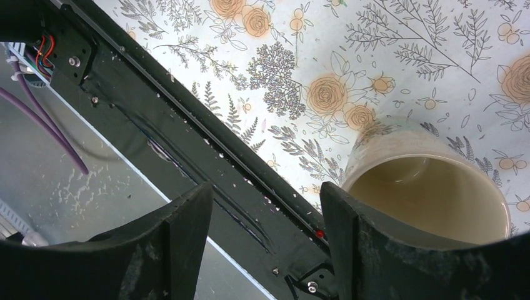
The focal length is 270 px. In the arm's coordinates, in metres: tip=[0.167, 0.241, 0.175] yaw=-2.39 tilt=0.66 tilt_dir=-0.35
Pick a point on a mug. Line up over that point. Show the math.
Mug: at (409, 177)
Spot straight below the gripper: (317, 128)
Gap right in the image ≈ 0.098 m
Gap up in the image ≈ -0.045 m
Image right, in the arm's axes = (cos(yaw), sin(yaw)) = (cos(-2.39), sin(-2.39)) = (-0.731, -0.683)
Image up, in the arm's axes = (-sin(yaw), cos(yaw)) = (0.683, -0.731)
Move = gap right × image right + gap up × image up = 0.098 × (-0.731, -0.683) + (-0.045) × (0.683, -0.731) = (-0.102, -0.034) m
New position = tip + move = (0.167, 0.241) + (-0.102, -0.034) = (0.065, 0.207) m
Distance to move = √((-0.102)² + (-0.034)²) = 0.108 m
Lined up before moving (within 0.02 m)? 0.108 ≥ 0.02, so no
